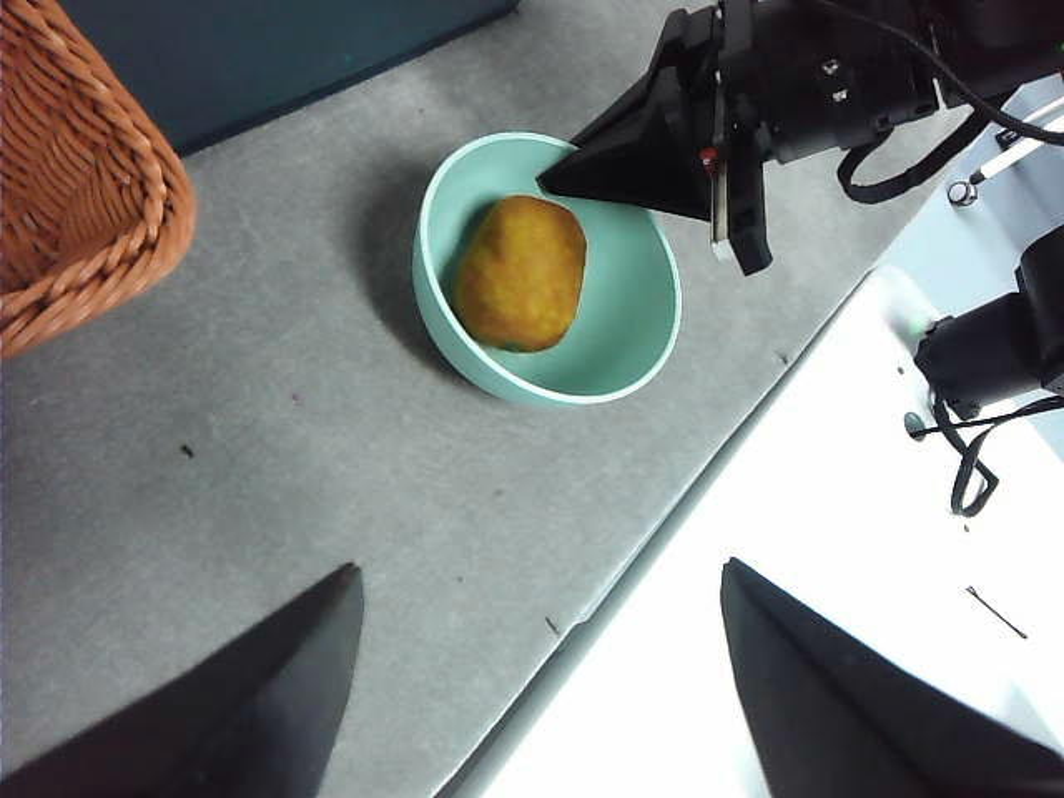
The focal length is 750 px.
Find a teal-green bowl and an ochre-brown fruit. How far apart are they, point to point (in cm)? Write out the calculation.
Teal-green bowl: at (640, 341), depth: about 33.4 cm
Ochre-brown fruit: at (519, 271), depth: about 31.3 cm
Gap across the image: about 6.0 cm
Depth gap = 33.4 - 31.3 = 2.1 cm
Distance = sqrt(gap across the image^2 + depth gap^2) = sqrt(6.0^2 + 2.1^2) = 6.4 cm
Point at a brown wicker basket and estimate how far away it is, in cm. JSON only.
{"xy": [67, 185], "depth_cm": 25.1}
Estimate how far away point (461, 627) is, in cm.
30.0
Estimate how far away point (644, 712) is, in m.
0.327
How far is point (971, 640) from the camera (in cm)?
44.3
